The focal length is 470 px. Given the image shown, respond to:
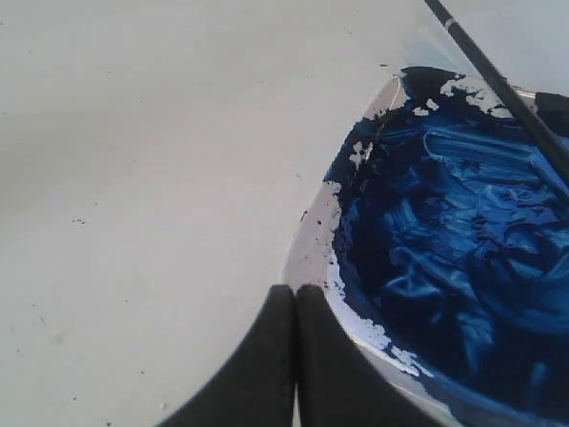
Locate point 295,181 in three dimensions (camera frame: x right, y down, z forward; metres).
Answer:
(0.008, -0.021, 0.309)

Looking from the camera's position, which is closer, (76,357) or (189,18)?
(76,357)

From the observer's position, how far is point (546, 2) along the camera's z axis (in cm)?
43.3

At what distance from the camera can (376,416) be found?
66 millimetres

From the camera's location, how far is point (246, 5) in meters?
0.48

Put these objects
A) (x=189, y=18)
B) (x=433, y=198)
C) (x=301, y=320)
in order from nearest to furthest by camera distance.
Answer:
1. (x=301, y=320)
2. (x=433, y=198)
3. (x=189, y=18)

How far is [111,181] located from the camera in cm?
31.9

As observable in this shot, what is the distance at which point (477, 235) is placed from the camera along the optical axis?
0.866ft

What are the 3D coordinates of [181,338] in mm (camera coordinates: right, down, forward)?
(-52, 64, 243)

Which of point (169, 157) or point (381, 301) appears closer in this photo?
point (381, 301)

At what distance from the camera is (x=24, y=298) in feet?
0.87

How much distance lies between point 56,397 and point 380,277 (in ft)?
0.55

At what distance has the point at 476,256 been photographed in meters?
0.26

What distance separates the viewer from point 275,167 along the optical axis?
0.32m

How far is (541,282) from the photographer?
0.24 meters

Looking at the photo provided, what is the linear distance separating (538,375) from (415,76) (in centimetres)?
21.0

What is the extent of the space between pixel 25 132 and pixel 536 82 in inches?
15.36

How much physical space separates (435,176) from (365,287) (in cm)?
9.4

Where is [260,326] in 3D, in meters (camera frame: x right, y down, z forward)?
(-0.005, 0.022, 0.095)

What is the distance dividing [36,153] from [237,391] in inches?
12.86

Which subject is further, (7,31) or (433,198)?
(7,31)

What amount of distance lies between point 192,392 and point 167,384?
13 mm

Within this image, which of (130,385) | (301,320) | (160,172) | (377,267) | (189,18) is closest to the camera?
(301,320)
